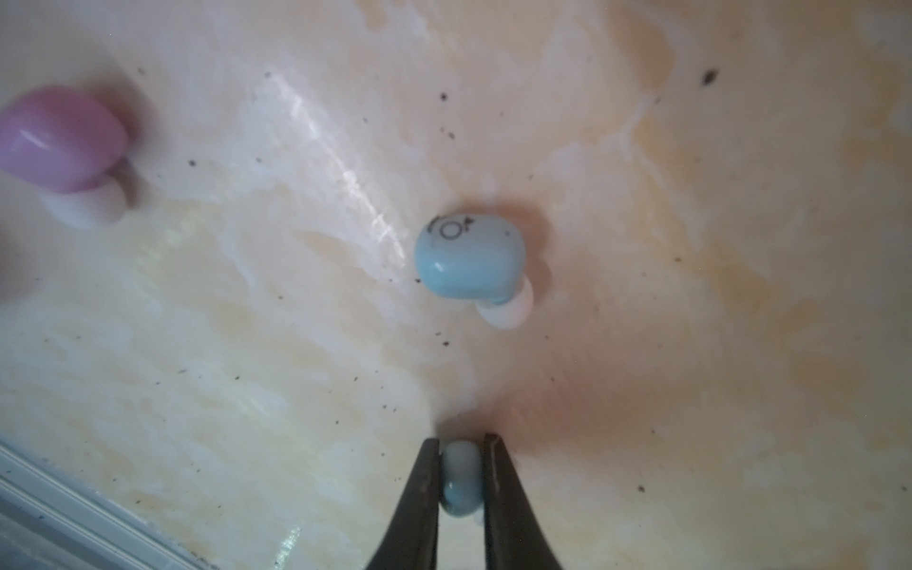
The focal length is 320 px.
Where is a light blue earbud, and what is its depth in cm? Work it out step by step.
Position in the image: (470, 250)
Endpoints: (461, 299), (504, 219)
Size in pixels = √((504 - 461)² + (299 - 219)²) = 91 px
Physical size ≈ 1.6 cm
Distance from the camera = focal length × physical size / size in pixels = 320 × 1.6 / 91 = 5.6 cm
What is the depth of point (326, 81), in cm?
6.0
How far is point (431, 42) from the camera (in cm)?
5.6
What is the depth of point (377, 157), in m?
0.07
